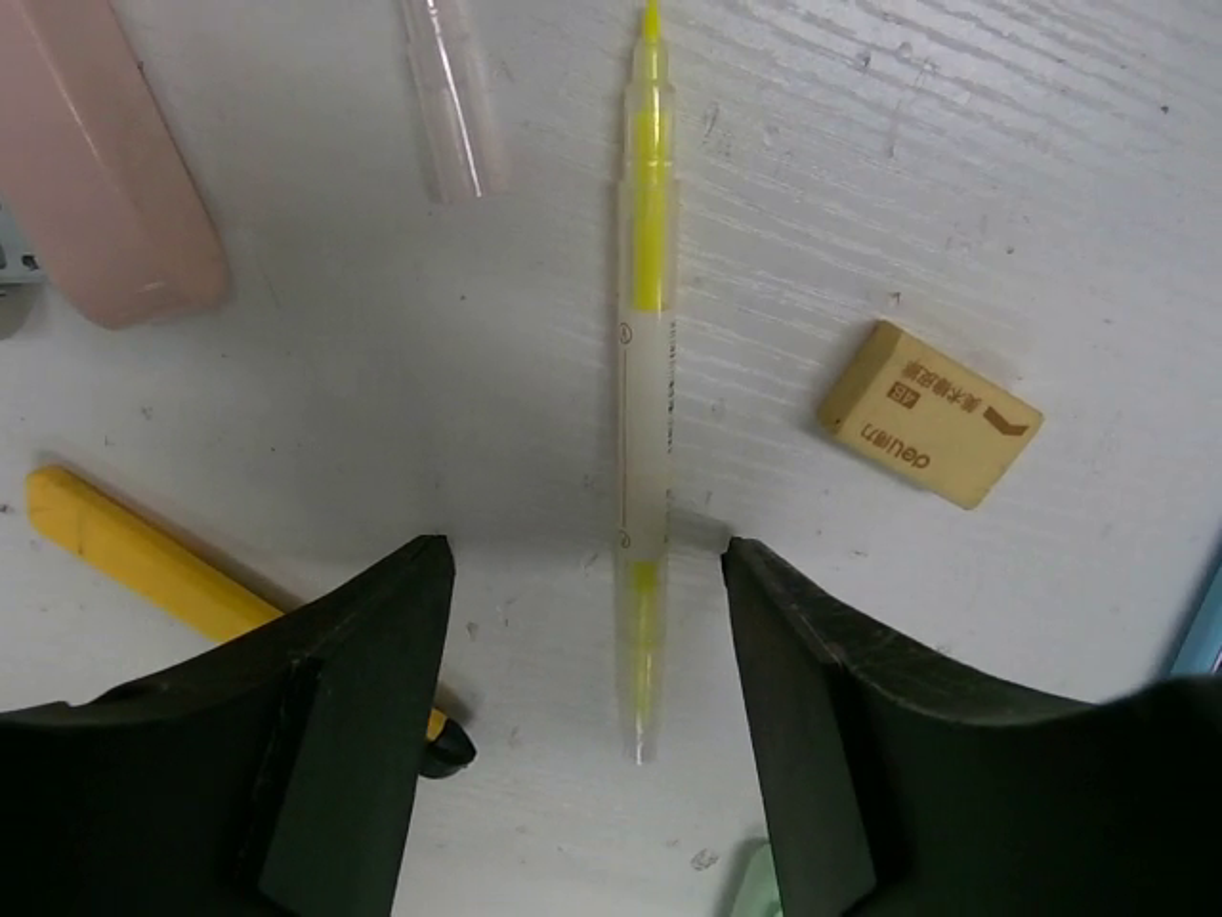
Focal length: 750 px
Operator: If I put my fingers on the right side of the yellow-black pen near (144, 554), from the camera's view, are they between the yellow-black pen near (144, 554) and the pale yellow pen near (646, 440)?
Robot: yes
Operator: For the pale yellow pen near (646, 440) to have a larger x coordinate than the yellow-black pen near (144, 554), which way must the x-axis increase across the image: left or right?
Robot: right
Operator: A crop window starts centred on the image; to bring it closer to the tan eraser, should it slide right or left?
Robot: right
